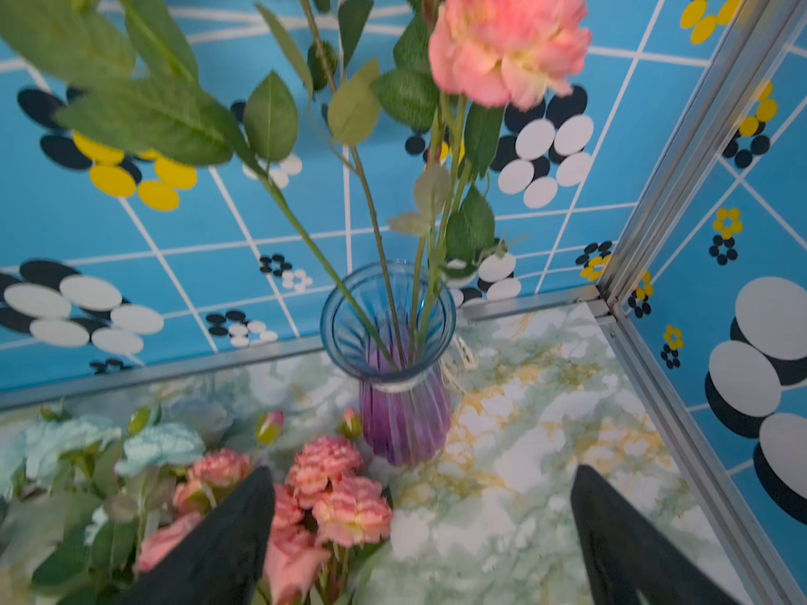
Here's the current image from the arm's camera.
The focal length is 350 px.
Need the left-right offset of the stem at (347, 295) wrt the fingertips. left by 5.3 cm
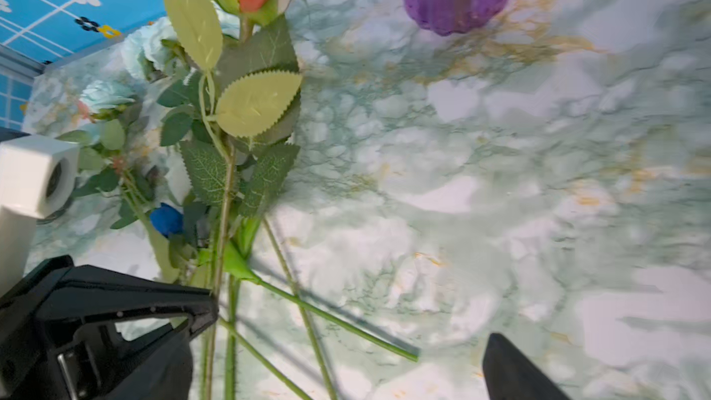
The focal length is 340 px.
Need the left-right offset of the thin stem at (398, 351) wrt the fingertips. right by 5.6 cm
